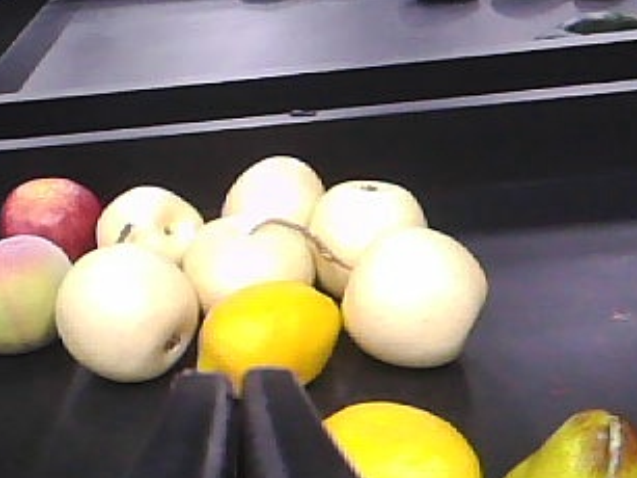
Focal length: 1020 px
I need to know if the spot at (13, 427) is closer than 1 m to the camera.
yes

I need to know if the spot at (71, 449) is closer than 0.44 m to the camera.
no

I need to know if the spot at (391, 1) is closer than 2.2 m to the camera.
yes

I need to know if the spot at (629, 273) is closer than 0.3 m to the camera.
no

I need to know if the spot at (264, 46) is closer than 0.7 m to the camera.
no

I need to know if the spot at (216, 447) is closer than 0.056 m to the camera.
no

